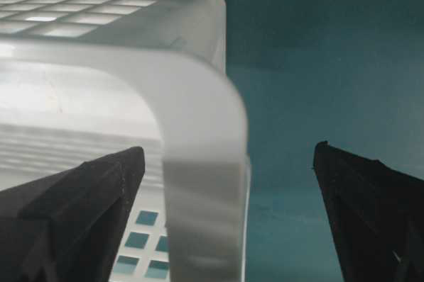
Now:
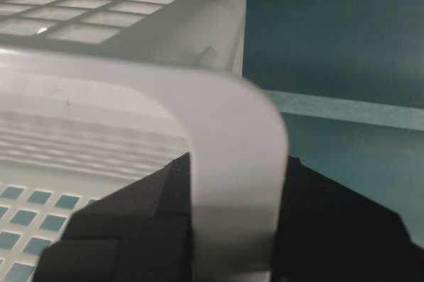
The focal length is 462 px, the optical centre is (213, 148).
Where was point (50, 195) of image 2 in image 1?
out of view
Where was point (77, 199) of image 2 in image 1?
out of view
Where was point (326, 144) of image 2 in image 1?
out of view
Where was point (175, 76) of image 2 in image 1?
moved
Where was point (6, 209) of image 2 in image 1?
out of view
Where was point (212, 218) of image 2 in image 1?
out of view
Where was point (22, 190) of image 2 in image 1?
out of view
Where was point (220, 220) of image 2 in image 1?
out of view
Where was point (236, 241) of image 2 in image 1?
out of view
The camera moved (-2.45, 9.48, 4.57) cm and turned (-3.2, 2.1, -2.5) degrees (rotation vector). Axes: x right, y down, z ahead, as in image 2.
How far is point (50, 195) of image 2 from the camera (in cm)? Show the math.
Match in image 1: out of view, so can't triangulate
Depth ≈ 24.3 cm
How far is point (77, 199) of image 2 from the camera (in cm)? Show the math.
Match in image 1: out of view, so can't triangulate
Depth ≈ 24.0 cm
